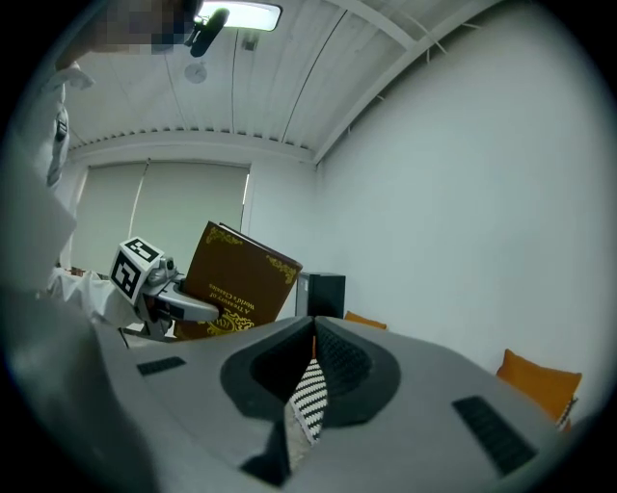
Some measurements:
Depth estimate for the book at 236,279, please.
The camera is 0.19 m from the book at 236,279.

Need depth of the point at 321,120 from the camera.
Roughly 1.46 m.

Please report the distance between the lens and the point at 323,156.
Roughly 2.04 m from the viewpoint.

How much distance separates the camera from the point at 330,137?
Maybe 1.52 m.

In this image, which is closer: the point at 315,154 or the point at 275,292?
The point at 275,292 is the nearer one.

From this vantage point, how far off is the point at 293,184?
I'd estimate 1.98 m.

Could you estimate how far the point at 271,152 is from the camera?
The depth is 1.82 m.

